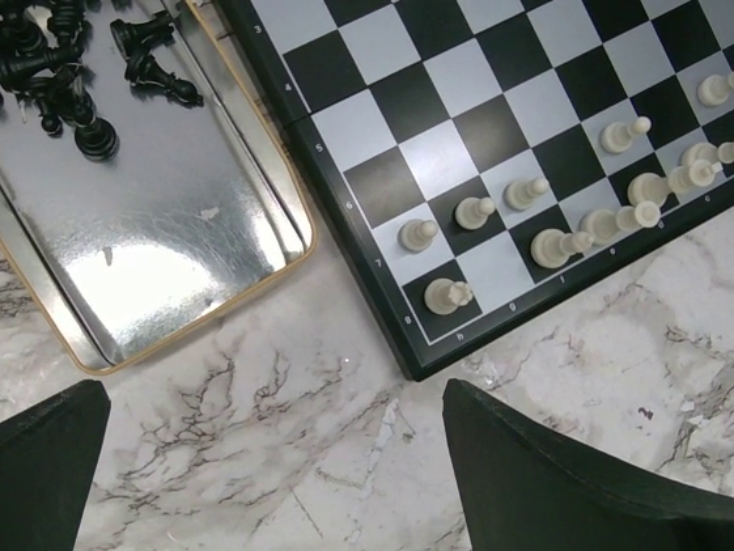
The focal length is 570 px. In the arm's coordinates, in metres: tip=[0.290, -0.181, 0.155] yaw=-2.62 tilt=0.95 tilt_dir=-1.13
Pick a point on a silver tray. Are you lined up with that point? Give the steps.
Silver tray: at (147, 236)
Where the gripper would land, going straight down: (252, 377)
Offset right in the image: about -0.052 m
Offset up in the image: about 0.070 m
Image right, in the arm's axes = (cos(yaw), sin(yaw)) = (cos(-2.62), sin(-2.62)) = (-0.867, -0.498)
Image up, in the arm's axes = (-sin(yaw), cos(yaw)) = (0.498, -0.867)
Move = offset right * image right + offset up * image up = -0.052 * (-0.867, -0.498) + 0.070 * (0.498, -0.867) = (0.080, -0.035) m
New position = tip + move = (0.290, -0.181) + (0.080, -0.035) = (0.370, -0.216) m
Length of the move = sqrt(0.080^2 + (-0.035)^2) = 0.087 m
Lined up (within 0.02 m)? 0.087 >= 0.02, so no
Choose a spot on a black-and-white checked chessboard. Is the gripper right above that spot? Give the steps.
Black-and-white checked chessboard: at (444, 98)
Where the gripper would land, going straight down: (252, 377)
Offset right in the image: about 0.095 m
Offset up in the image: about 0.140 m
Image right, in the arm's axes = (cos(yaw), sin(yaw)) = (cos(-2.62), sin(-2.62)) = (-0.867, -0.498)
Image up, in the arm's axes = (-sin(yaw), cos(yaw)) = (0.498, -0.867)
Move = offset right * image right + offset up * image up = 0.095 * (-0.867, -0.498) + 0.140 * (0.498, -0.867) = (-0.013, -0.169) m
New position = tip + move = (0.290, -0.181) + (-0.013, -0.169) = (0.277, -0.350) m
Length of the move = sqrt((-0.013)^2 + (-0.169)^2) = 0.169 m
Lined up (within 0.02 m)? 0.169 >= 0.02, so no
